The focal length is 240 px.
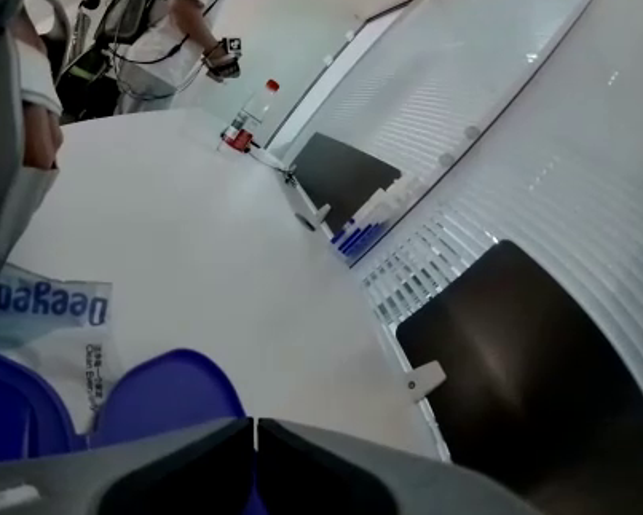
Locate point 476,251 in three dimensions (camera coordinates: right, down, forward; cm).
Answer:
(27.1, -1.7, 41.3)

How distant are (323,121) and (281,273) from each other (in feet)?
3.995

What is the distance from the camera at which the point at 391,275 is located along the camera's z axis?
518 mm

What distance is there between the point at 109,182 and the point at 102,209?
56 mm

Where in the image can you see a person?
(190,7)

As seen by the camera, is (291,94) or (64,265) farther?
(291,94)

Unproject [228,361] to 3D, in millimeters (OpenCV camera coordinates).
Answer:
(-57, 66, 136)

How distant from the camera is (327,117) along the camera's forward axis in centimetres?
123.6

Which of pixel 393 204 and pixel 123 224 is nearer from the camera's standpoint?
pixel 123 224

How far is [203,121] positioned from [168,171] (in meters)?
0.730

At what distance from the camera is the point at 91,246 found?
0.115 metres

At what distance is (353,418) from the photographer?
0.613 feet

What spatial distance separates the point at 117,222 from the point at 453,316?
0.429m

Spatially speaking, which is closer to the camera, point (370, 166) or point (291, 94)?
point (370, 166)

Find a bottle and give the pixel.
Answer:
[244, 123]

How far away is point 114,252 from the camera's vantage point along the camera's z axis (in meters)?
0.127

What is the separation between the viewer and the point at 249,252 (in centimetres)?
27.3

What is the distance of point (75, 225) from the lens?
0.378 ft

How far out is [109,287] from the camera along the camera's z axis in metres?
0.103

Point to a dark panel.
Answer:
(511, 351)
